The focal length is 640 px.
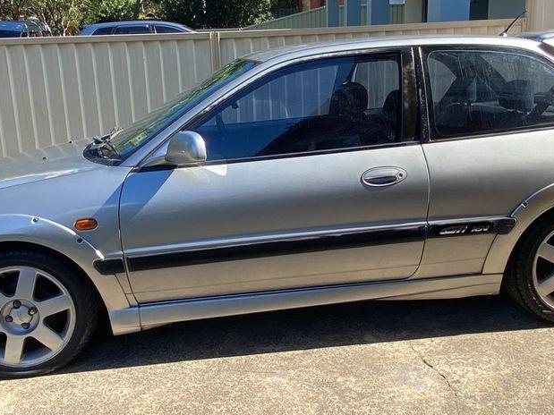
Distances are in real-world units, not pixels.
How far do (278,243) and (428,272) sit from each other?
0.89 metres

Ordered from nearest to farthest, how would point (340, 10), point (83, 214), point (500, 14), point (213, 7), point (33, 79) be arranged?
point (83, 214) < point (33, 79) < point (500, 14) < point (340, 10) < point (213, 7)

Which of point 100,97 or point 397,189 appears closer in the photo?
point 397,189

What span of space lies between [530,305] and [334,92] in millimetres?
1676

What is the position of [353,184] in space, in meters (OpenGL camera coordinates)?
(0.41, 0.12, -3.37)

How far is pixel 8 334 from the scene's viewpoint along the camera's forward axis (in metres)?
3.35

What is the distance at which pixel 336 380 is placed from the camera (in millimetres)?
3301

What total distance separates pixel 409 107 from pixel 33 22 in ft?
72.0

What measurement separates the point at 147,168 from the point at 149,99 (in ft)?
10.4

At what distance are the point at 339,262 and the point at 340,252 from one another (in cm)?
6

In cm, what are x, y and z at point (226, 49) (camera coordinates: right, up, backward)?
(-49, 155, -624)

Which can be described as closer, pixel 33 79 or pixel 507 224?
pixel 507 224

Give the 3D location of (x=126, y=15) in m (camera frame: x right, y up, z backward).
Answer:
(-7.06, 9.02, -29.84)

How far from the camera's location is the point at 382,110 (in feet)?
11.7

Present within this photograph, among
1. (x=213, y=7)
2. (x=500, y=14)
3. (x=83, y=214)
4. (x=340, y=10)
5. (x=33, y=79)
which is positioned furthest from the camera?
(x=213, y=7)

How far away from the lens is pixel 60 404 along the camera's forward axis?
10.4 ft

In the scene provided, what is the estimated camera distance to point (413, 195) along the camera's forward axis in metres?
3.43

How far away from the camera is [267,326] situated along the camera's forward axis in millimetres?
3960

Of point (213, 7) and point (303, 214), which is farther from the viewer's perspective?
point (213, 7)

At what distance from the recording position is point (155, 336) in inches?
152

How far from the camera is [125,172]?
10.8ft

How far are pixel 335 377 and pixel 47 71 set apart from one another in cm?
440

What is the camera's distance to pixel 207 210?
3.28 m
